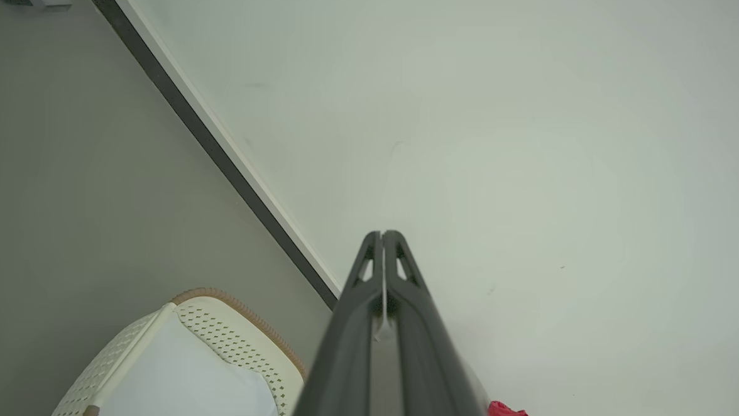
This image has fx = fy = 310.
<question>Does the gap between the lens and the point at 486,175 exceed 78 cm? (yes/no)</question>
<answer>No</answer>
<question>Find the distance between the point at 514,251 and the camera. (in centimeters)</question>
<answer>It's 67.7 cm away.</answer>
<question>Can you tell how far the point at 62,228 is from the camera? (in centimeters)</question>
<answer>The depth is 40.7 cm.</answer>
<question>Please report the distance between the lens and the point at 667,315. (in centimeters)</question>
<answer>Roughly 69.4 cm.</answer>
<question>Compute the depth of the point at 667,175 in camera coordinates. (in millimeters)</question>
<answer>The camera is 533 mm from the point at 667,175.</answer>
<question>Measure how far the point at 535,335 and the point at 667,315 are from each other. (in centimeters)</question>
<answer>approx 30.8 cm</answer>
